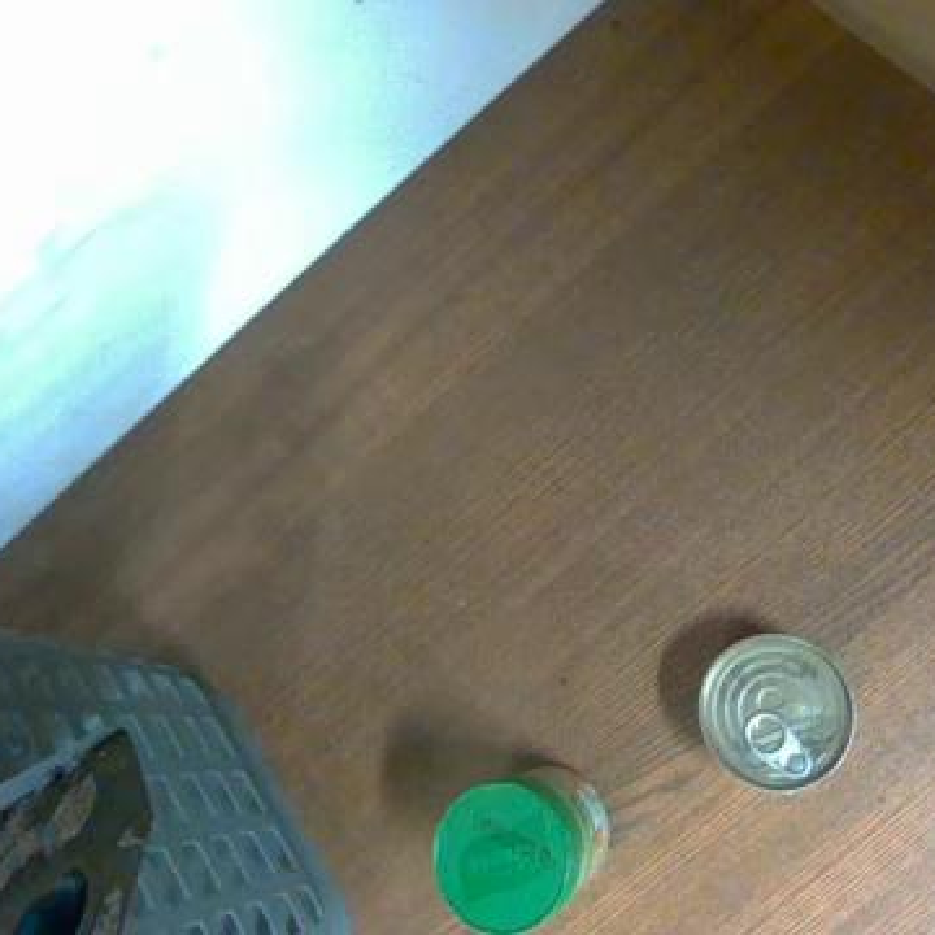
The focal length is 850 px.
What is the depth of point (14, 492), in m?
0.566
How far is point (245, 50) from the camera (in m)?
0.444
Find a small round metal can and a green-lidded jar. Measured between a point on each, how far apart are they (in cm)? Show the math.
Small round metal can: at (777, 702), depth ≈ 41.7 cm
Green-lidded jar: at (523, 840), depth ≈ 37.9 cm
Difference across the image ≈ 13.4 cm
Depth difference = 41.7 − 37.9 = 3.8 cm
Total distance = √(difference across the image² + depth difference²) = √(13.4² + 3.8²) = 13.9 cm
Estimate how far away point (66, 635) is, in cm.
56.5
